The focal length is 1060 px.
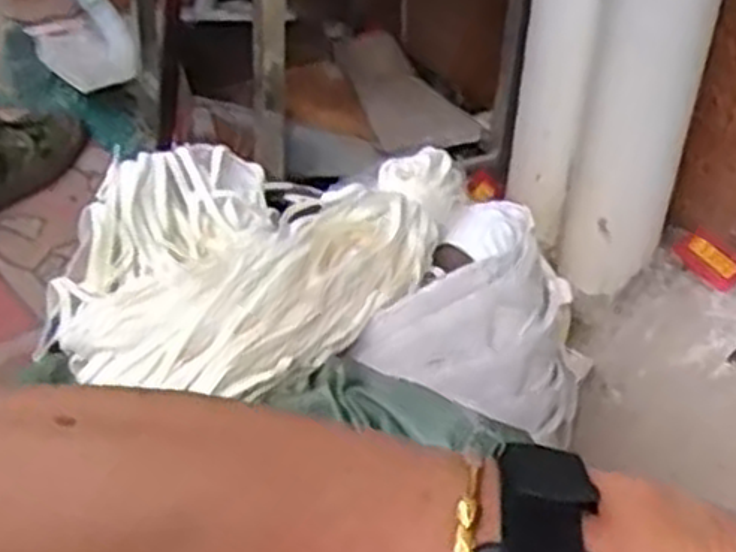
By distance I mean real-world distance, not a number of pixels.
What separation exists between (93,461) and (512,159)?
105.8cm

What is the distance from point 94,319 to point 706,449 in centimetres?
58.9

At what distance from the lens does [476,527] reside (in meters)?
0.27

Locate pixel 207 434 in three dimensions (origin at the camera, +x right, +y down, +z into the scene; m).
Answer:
(-0.040, 0.040, 0.269)

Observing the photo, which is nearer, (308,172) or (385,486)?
(385,486)

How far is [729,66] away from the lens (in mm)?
1084

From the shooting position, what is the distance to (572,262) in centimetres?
119.0

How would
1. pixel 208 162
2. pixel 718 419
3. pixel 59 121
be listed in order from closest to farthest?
pixel 208 162 → pixel 718 419 → pixel 59 121

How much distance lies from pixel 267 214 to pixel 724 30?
52.9 cm

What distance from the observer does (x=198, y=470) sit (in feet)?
0.85

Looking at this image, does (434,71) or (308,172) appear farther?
(434,71)

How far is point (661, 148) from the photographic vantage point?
1.08 metres

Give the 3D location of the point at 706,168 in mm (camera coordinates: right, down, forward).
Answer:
(377, -120, 1157)

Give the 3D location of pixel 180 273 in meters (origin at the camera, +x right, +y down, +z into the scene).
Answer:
(-0.136, -0.002, 0.788)

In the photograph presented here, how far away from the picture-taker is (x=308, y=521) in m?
0.26

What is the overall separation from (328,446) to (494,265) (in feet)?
1.76

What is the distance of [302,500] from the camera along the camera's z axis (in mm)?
260

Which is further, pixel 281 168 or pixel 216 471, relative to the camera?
pixel 281 168

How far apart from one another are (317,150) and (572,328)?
1.133 ft

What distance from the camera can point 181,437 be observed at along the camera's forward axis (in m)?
0.27

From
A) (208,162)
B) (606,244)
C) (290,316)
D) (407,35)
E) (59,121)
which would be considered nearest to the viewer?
(290,316)

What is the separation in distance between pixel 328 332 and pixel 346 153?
1.526ft

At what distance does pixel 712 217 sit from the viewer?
3.847 ft
